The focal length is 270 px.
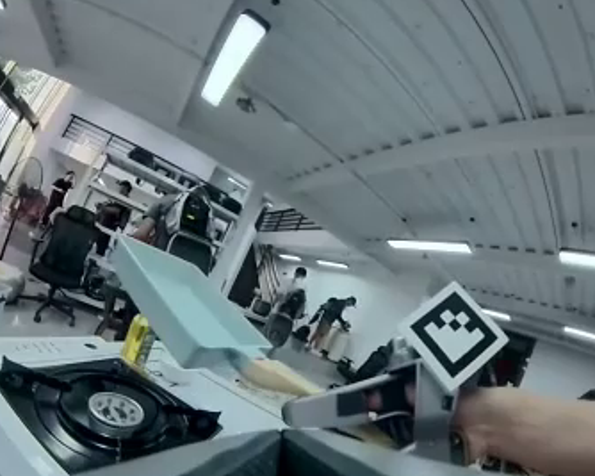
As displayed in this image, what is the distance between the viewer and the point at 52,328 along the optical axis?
1681mm

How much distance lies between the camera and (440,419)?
157mm

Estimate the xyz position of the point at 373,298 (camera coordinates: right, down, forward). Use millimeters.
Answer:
(1451, 1112, 4929)

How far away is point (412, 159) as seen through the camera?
2416mm

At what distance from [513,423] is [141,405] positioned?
40.4 centimetres

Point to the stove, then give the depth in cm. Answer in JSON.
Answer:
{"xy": [102, 407], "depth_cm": 22.1}

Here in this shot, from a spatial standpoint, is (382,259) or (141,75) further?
(382,259)

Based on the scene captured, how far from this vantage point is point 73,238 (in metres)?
2.241

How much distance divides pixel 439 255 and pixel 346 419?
4.776 meters

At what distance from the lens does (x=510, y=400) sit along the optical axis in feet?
0.542

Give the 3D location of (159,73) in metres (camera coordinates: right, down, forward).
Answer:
(-1.494, -1.928, 2.723)

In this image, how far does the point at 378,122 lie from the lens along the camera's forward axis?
245.7 cm

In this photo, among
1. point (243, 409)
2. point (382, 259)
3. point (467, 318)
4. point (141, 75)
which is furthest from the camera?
point (382, 259)

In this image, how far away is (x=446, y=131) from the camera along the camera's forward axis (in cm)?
215.0

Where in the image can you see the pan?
(179, 316)

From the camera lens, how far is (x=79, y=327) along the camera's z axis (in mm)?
1983

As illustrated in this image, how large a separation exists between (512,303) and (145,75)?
261.41 inches

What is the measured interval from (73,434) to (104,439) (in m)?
0.031

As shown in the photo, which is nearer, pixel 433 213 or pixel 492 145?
pixel 492 145
